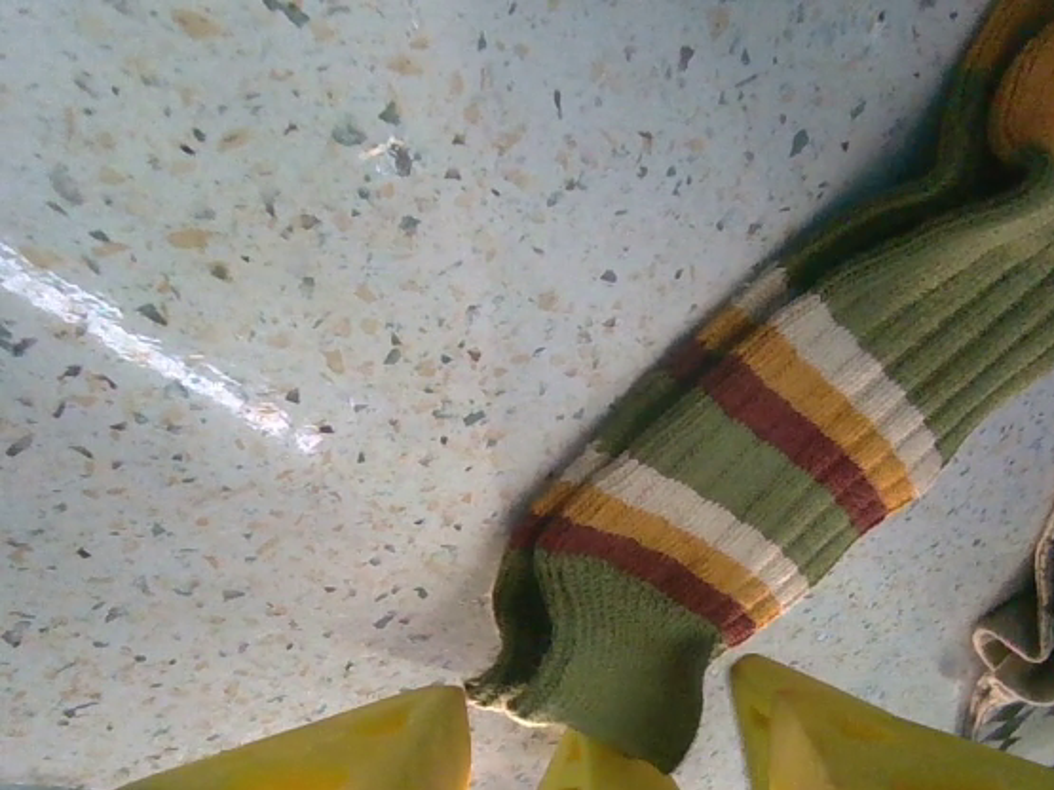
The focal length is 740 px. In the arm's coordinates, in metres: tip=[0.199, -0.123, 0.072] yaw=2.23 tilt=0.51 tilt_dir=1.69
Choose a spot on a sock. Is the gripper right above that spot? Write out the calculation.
Sock: at (825, 418)
Where the gripper would land: (471, 432)
Gap right in the image ≈ 0.073 m
Gap up in the image ≈ -0.011 m
Image right, in the arm's axes = (cos(yaw), sin(yaw)) = (cos(2.23), sin(2.23)) = (-0.612, 0.790)
Image up, in the arm's axes = (-sin(yaw), cos(yaw)) = (-0.790, -0.612)
Move = gap right × image right + gap up × image up = 0.073 × (-0.612, 0.790) + (-0.011) × (-0.790, -0.612) = (-0.036, 0.064) m
Target = tip + move = (0.199, -0.123) + (-0.036, 0.064) = (0.163, -0.059) m
Distance to move = √((-0.036)² + 0.064²) = 0.073 m
Lined up (within 0.02 m)? 0.073 ≥ 0.02, so no
